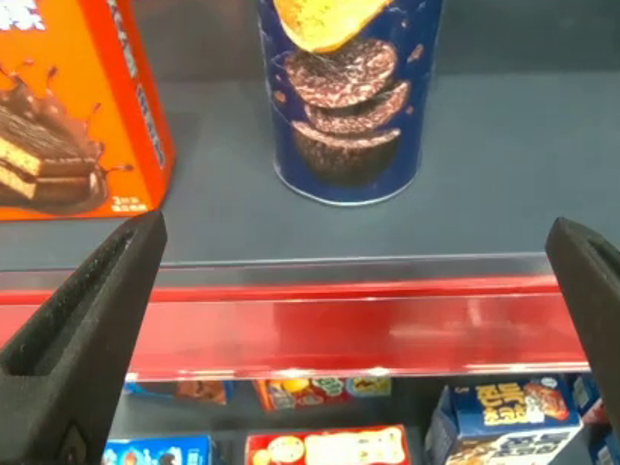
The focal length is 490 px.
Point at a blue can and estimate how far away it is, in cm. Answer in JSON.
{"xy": [349, 32], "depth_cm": 16.0}
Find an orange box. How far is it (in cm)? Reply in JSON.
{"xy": [0, 123], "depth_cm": 17.9}
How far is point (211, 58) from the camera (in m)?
0.29
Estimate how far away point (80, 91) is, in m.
0.17
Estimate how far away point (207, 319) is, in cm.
19.6
